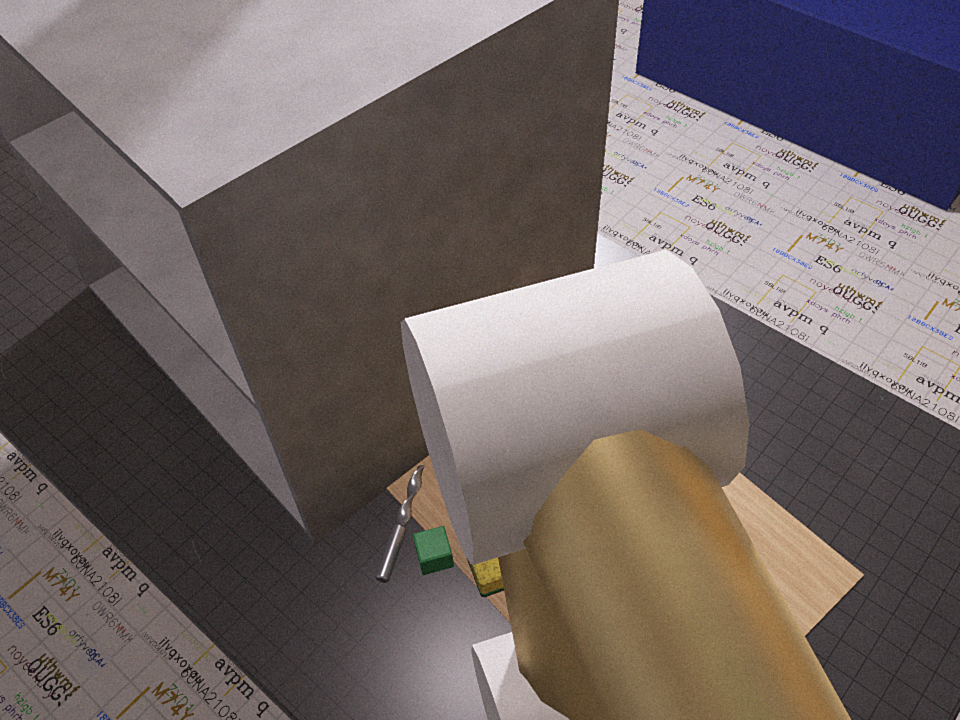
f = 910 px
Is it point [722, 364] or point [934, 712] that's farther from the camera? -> Point [934, 712].
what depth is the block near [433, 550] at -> 705 millimeters.
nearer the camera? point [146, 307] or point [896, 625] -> Point [896, 625].
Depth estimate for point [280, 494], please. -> 761 millimeters.
